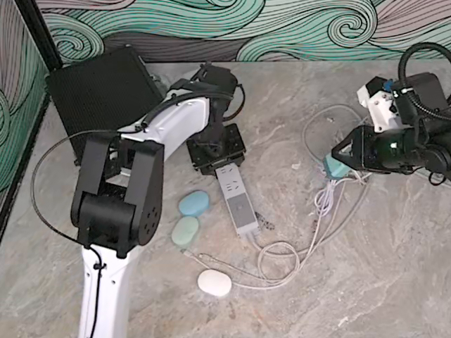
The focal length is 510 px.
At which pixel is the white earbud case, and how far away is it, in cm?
(214, 282), 87.8 cm
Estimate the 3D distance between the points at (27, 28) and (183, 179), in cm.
50.8
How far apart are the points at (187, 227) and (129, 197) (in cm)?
36.2
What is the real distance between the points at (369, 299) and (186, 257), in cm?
32.8
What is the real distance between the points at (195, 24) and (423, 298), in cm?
75.6
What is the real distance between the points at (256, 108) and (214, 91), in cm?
37.2
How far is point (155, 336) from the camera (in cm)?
83.9
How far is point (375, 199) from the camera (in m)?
1.006
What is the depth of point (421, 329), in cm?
84.7
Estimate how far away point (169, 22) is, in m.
1.202
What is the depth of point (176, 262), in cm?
92.1
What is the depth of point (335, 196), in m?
0.988
